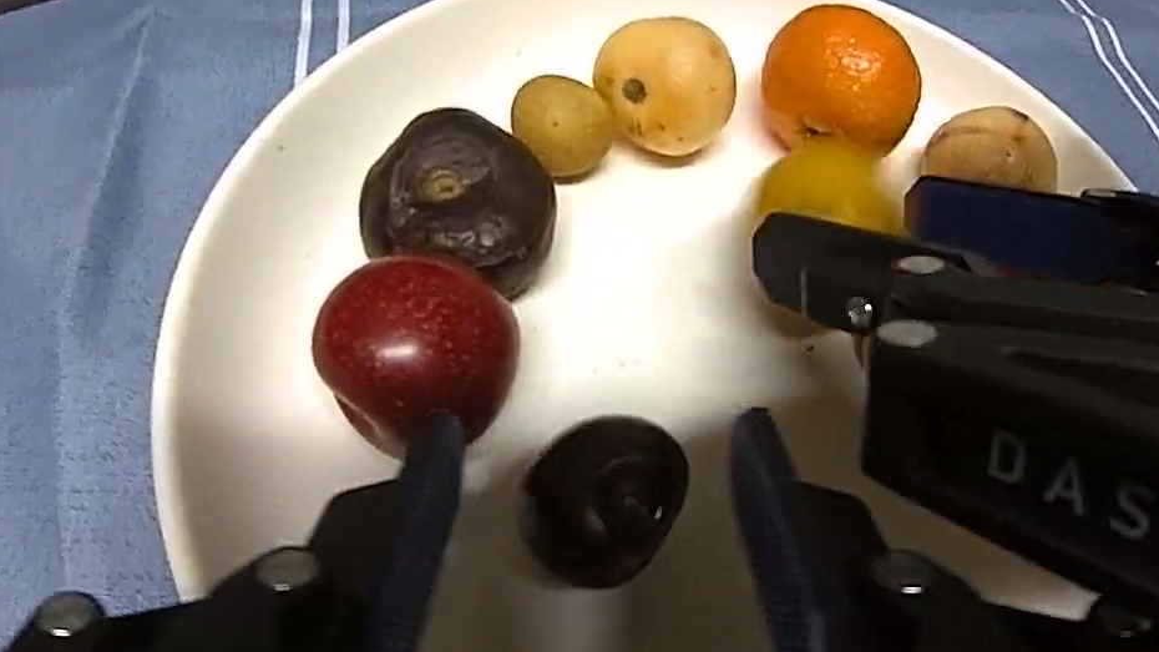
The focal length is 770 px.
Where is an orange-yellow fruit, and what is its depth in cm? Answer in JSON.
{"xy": [844, 71], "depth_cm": 18.8}
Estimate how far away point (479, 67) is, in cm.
20.1
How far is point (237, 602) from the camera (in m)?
0.068
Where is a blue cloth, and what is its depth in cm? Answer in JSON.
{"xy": [20, 196], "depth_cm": 17.3}
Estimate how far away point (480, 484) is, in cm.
15.0
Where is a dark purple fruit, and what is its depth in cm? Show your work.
Pixel: (602, 494)
Edges: (541, 455), (663, 540)
Span in pixels = sqrt((663 - 541)^2 + (540 - 455)^2) = 149 px
Physical span: about 2.7 cm
Depth = focal length * physical span / span in pixels = 770 * 2.7 / 149 = 14.0 cm
